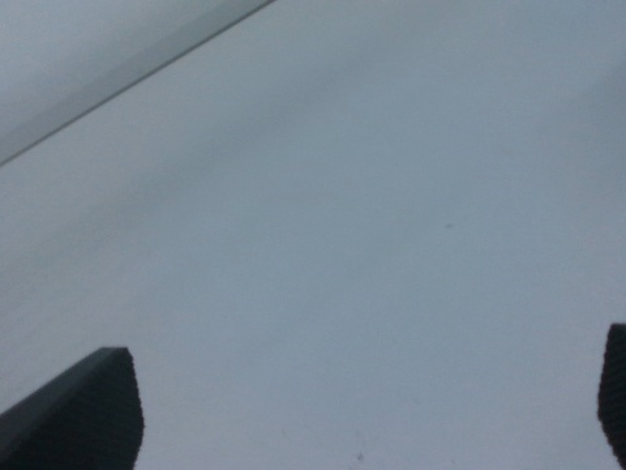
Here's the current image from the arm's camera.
3D distance between the point at [54, 317] and the point at [31, 299] ... 27 mm.
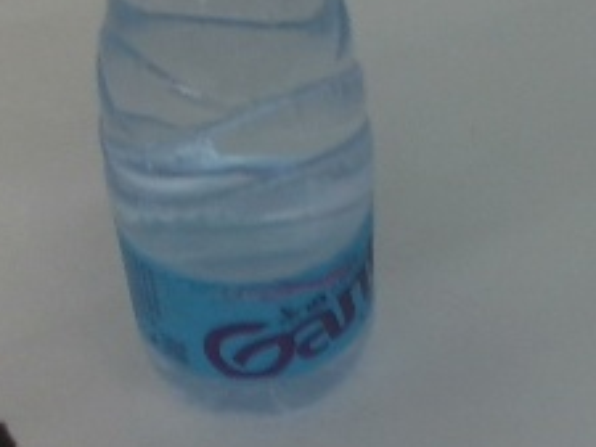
3D distance between the point at [226, 427] and the point at [517, 432] ... 83 mm.
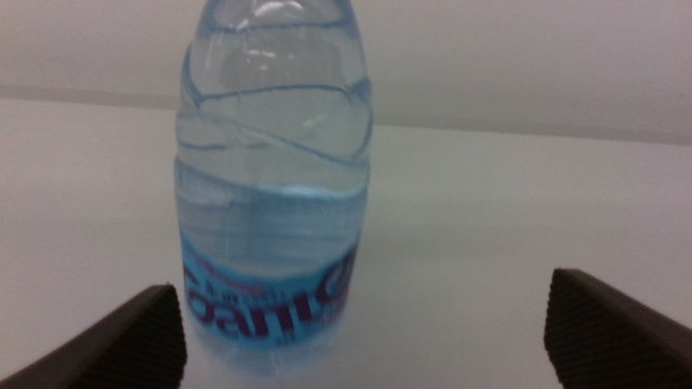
3D distance between the point at [649, 180] and the point at [554, 352] ... 328 mm.
